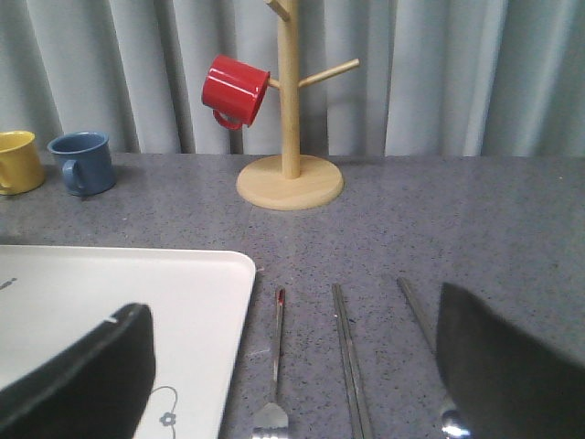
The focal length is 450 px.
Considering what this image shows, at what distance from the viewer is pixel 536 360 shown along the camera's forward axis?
0.266 ft

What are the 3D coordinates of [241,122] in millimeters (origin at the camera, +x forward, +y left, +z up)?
(575, 61, 111)

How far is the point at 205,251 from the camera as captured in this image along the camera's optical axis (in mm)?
476

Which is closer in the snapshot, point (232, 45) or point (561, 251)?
point (561, 251)

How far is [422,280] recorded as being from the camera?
0.450 m

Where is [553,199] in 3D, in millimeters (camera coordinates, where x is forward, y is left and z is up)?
(576, -334, 11)

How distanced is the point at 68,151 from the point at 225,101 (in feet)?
0.789

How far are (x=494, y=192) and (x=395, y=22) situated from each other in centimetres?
26.4

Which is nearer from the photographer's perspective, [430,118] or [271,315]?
[271,315]

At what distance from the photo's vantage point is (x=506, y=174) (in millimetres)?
638

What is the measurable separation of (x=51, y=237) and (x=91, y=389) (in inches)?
19.95

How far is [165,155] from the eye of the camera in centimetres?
72.1

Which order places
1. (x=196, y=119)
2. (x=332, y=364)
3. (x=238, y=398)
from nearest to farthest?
(x=238, y=398) → (x=332, y=364) → (x=196, y=119)

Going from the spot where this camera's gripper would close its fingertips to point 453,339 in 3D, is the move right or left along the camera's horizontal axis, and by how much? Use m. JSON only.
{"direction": "right", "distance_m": 0.035}

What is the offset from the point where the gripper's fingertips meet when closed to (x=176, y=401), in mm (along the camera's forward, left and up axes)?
(223, 87, -112)

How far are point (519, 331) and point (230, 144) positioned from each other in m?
0.668

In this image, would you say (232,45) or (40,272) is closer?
(40,272)

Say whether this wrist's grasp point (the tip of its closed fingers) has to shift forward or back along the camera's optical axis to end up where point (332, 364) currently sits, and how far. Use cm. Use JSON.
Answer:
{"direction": "forward", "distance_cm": 25.0}

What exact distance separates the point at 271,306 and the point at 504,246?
0.875ft

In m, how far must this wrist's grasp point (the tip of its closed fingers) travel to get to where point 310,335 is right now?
0.288

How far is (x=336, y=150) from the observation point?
2.336 ft

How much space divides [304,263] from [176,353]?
0.529ft

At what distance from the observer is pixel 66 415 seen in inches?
2.91

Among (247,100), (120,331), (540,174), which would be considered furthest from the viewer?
(540,174)

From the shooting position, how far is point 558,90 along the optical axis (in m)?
0.641

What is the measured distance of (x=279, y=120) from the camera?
68.8 centimetres

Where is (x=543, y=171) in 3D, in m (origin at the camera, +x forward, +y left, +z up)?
(0.643, -0.359, 0.053)
